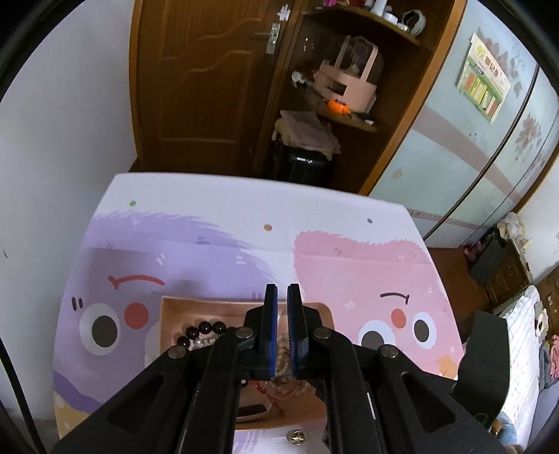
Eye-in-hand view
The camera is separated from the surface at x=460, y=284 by 1.337 m.
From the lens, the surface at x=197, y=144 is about 1.257 m away.
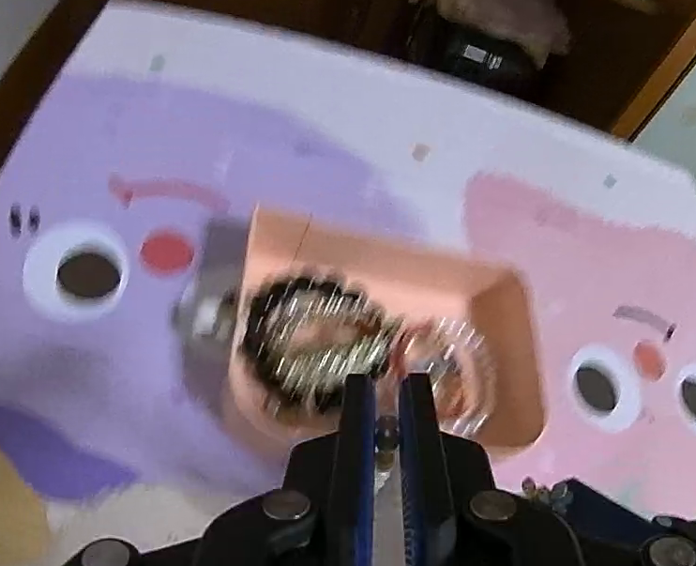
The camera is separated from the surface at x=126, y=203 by 0.354 m.
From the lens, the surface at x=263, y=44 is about 0.481 m away.
